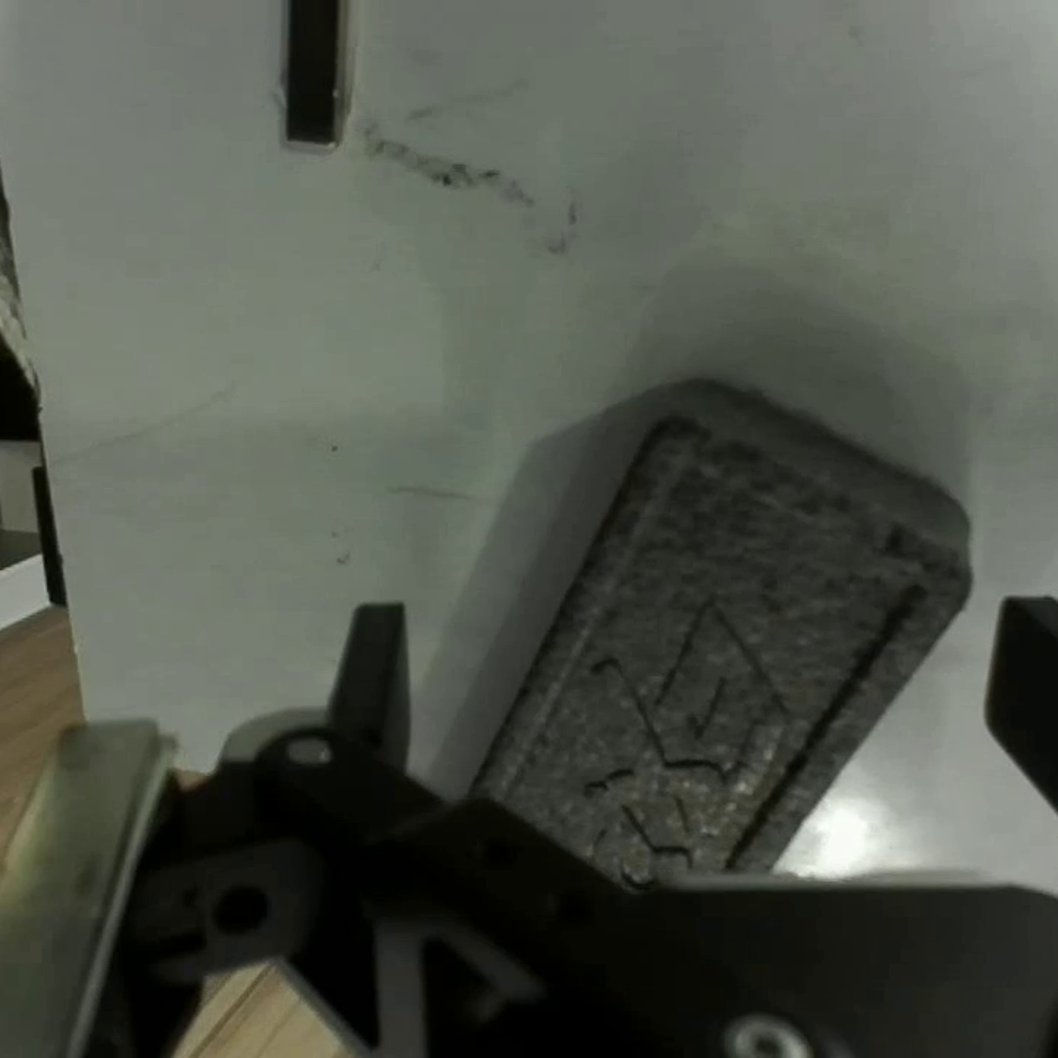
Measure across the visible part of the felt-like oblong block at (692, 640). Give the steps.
Physical size ≈ 5.0 cm
Edge pixels: (573, 581), (870, 729)
Size in pixels = √((870 − 573)² + (729 − 581)²) = 332 px
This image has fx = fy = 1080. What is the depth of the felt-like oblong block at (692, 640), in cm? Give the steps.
Distance from the camera = focal length × physical size ÷ size in pixels = 1080 × 5.0 ÷ 332 = 16.3 cm
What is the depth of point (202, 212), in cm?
20.3
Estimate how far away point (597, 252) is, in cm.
18.1
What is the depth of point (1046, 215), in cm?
15.8
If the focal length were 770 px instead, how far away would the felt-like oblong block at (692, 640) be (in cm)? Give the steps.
Distance from the camera = focal length × physical size ÷ size in pixels = 770 × 5.0 ÷ 332 = 11.6 cm
